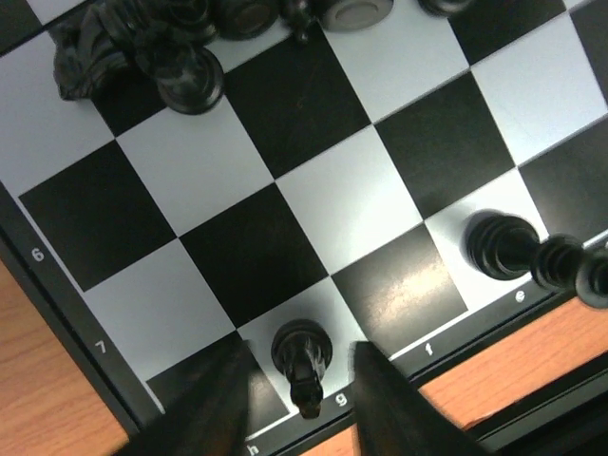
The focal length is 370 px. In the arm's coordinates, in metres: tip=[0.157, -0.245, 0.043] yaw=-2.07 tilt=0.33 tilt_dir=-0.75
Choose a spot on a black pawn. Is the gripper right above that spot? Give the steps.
Black pawn: pixel (302, 351)
Spot straight below the gripper: (303, 363)
Offset right in the picture ~ 0.000 m
Offset up in the picture ~ 0.002 m
Picture right, in the arm's axes = (cos(yaw), sin(yaw)) = (cos(-2.07), sin(-2.07)) = (-0.479, -0.878)
Picture up, in the arm's axes = (-sin(yaw), cos(yaw)) = (0.878, -0.479)
Move = offset right * picture right + offset up * picture up = 0.000 * (-0.479, -0.878) + 0.002 * (0.878, -0.479) = (0.002, -0.001) m
New position = tip + move = (0.157, -0.245) + (0.002, -0.001) = (0.159, -0.246) m
Length of the move = sqrt(0.002**2 + (-0.001)**2) = 0.002 m
Lined up (within 0.02 m)? 0.002 < 0.02, so yes
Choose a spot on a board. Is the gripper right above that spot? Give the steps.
Board: pixel (317, 199)
Spot straight below the gripper: (303, 363)
Offset right in the picture ~ 0.005 m
Offset up in the picture ~ 0.041 m
Picture right, in the arm's axes = (cos(yaw), sin(yaw)) = (cos(-2.07), sin(-2.07)) = (-0.479, -0.878)
Picture up, in the arm's axes = (-sin(yaw), cos(yaw)) = (0.878, -0.479)
Move = offset right * picture right + offset up * picture up = 0.005 * (-0.479, -0.878) + 0.041 * (0.878, -0.479) = (0.034, -0.024) m
New position = tip + move = (0.157, -0.245) + (0.034, -0.024) = (0.191, -0.269) m
Length of the move = sqrt(0.034**2 + (-0.024)**2) = 0.042 m
Lined up (within 0.02 m)? 0.042 >= 0.02, so no
